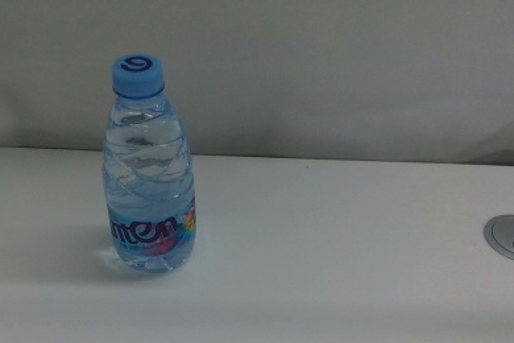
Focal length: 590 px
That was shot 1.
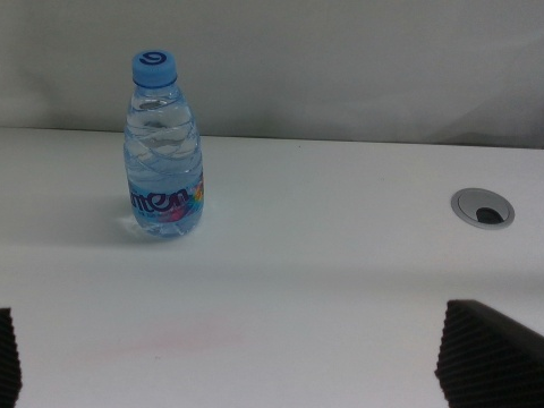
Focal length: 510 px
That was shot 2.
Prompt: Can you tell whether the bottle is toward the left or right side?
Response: left

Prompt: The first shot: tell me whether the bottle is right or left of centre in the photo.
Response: left

